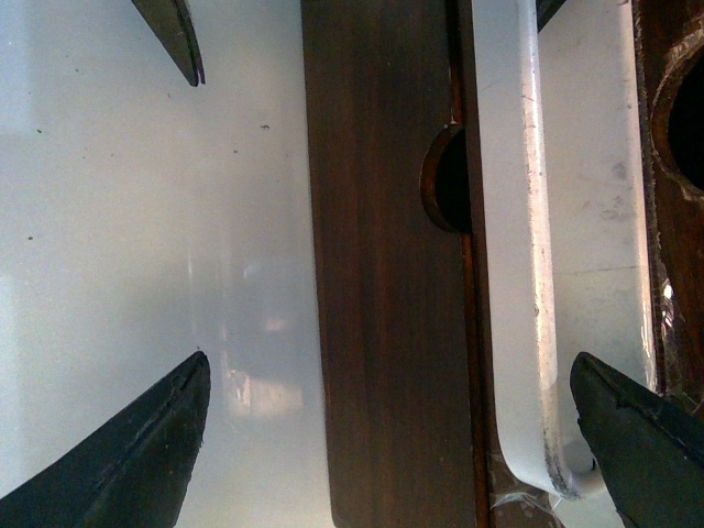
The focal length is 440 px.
point [444, 50] vs point [657, 172] closest: Point [657, 172]
point [36, 481] vs point [288, 238] closest: Point [36, 481]
point [197, 369] vs point [127, 122] closest: Point [197, 369]
range to point [602, 168]: 109 millimeters
point [197, 369] distance from point [288, 238]: 160 millimeters
point [602, 168] to point [127, 122] dist: 198 millimeters
